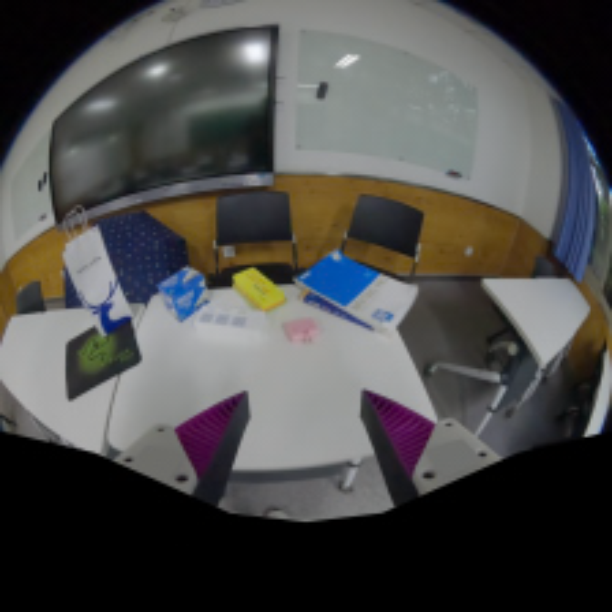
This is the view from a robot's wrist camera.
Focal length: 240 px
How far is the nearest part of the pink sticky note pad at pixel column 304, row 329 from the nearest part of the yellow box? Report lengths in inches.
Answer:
3
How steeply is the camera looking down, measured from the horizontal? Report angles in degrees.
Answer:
42
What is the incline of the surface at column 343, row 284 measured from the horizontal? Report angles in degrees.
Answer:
4
